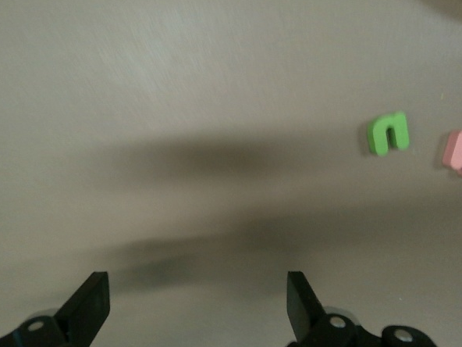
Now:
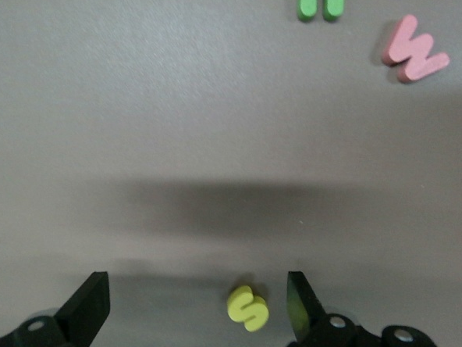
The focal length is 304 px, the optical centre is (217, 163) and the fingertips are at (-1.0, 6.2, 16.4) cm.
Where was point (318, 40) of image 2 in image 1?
[389, 164]
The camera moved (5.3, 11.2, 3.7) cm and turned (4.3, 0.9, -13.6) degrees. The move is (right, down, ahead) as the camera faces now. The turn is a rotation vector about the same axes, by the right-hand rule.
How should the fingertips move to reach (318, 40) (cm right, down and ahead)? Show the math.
In image 1: (389, 164)
Lens distortion: small
Without the rotation = (389, 164) rotated by (-4.3, -0.9, 13.6) degrees = (376, 226)
Parallax in y = 226 − 40 = 186 px
Pixels from centre = 226 − 163 = 63 px
Depth = (focal length × move down − pixels from centre × move ahead) ÷ parallax = (304 × 11.2 − 63 × 3.7) ÷ 186 = (3404.8 − 233.1) ÷ 186 = 3171.7 ÷ 186 = 17.1 cm
Right of the camera = (x − centre x) × depth ÷ focal length = (318 − 217) × 17.1 ÷ 304 = 5.7 cm
Down from the camera = (y − centre y) × depth ÷ focal length = (40 − 163) × 17.1 ÷ 304 = -6.9 cm
From the fingertips = (right, down, depth) − fingertips = (5.7, -6.9, 17.1) − (-1.0, 6.2, 16.4) = (6.7, -13.1, 0.7) cm
Is that point where the fingertips would close? no
